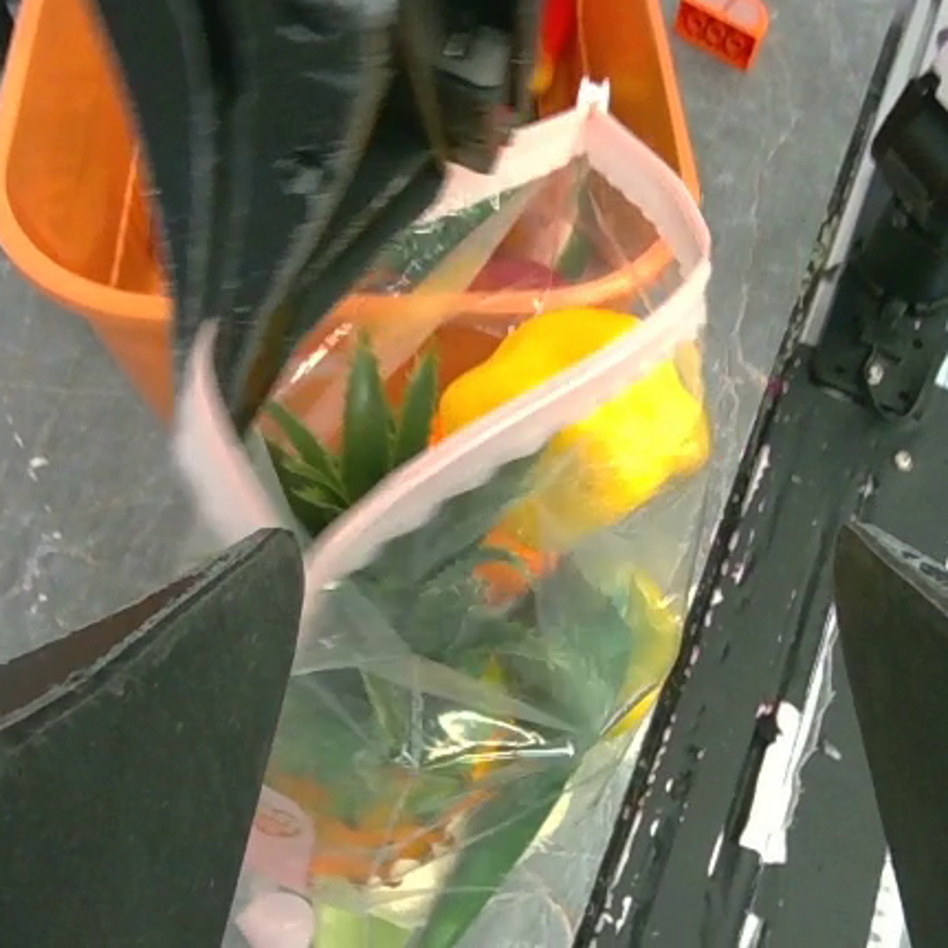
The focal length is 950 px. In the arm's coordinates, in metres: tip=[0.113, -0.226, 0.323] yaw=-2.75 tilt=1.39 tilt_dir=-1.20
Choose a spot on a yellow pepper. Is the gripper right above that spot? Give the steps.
Yellow pepper: at (634, 443)
Where the gripper would land: (496, 809)
Offset right in the image ≈ 0.027 m
Offset up in the image ≈ 0.067 m
Image right, in the arm's axes = (cos(yaw), sin(yaw)) = (cos(-2.75), sin(-2.75)) = (-0.924, -0.382)
Image up, in the arm's axes = (-sin(yaw), cos(yaw)) = (0.382, -0.924)
Move = offset right * image right + offset up * image up = 0.027 * (-0.924, -0.382) + 0.067 * (0.382, -0.924) = (0.001, -0.072) m
New position = tip + move = (0.113, -0.226) + (0.001, -0.072) = (0.114, -0.298) m
Distance to move = sqrt(0.001^2 + (-0.072)^2) = 0.072 m
Lined up (within 0.02 m)? 0.072 >= 0.02, so no
